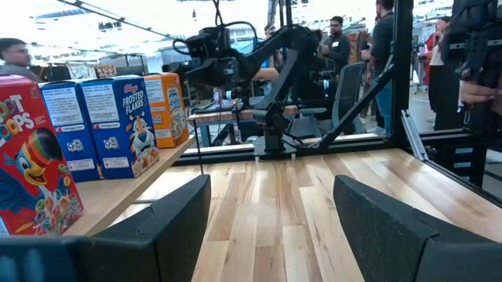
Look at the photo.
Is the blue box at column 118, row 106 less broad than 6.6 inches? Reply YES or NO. YES
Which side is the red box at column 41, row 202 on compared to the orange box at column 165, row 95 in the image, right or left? left
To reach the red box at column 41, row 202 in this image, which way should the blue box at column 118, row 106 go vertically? down
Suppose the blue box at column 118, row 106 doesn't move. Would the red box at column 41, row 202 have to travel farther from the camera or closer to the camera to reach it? farther
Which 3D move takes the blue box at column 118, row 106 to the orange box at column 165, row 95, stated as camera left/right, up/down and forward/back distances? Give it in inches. 0.8 to the right; 1.2 up; 3.9 forward
